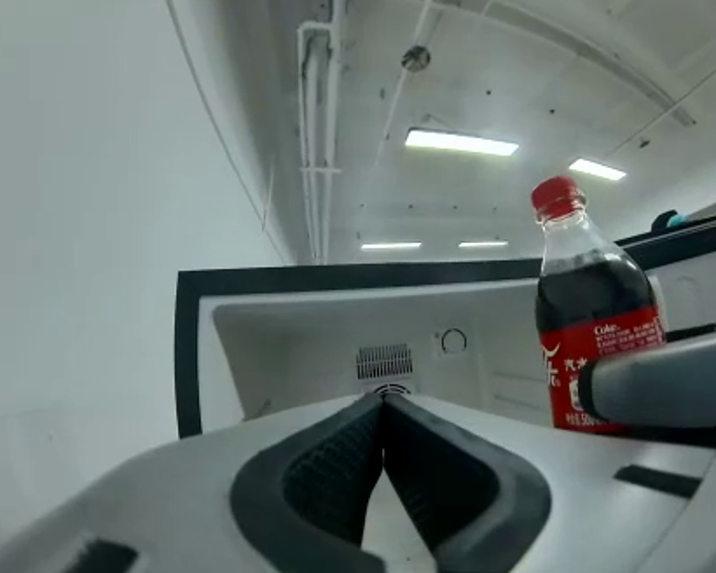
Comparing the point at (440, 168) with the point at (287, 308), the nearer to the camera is the point at (287, 308).
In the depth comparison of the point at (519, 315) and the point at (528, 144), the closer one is the point at (519, 315).
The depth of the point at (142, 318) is 62 cm.
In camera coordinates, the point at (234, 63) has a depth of 117 cm.
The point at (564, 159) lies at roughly 340 cm from the camera.
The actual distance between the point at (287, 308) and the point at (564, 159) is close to 523 cm.
